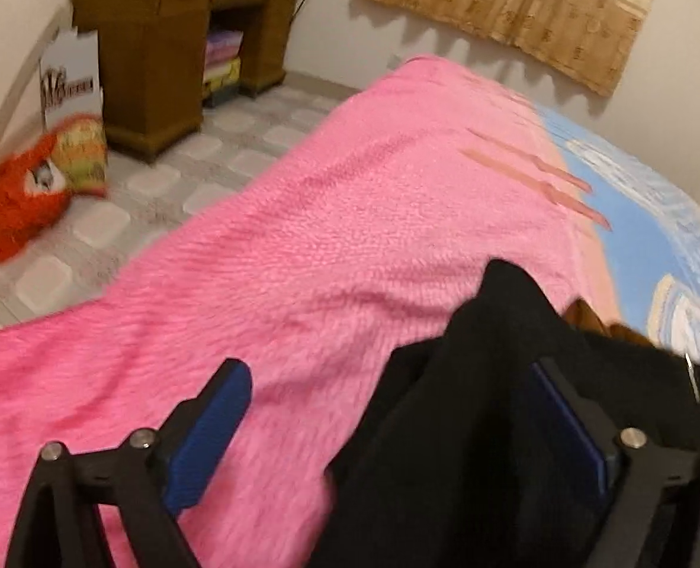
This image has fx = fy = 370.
Point (392,338) is further than point (401,487) by how much? Report lengths in inches. Format: JSON
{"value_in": 3.3}
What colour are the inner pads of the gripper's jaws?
Dark blue
Depth to point (153,364), please. Report lengths in inches. Format: JSON
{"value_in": 6.9}
What is the depth value of the brown wooden desk located at (159,38)? Report lengths in inches. Format: JSON
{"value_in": 35.7}
How far away from the viewer does point (273,557) sit? Report lengths in inches. Format: JSON
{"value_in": 5.1}
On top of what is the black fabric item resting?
The bed covering
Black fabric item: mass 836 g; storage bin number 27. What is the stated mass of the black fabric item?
836 g
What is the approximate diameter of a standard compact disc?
12 centimetres
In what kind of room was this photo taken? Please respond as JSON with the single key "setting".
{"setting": "bedroom"}
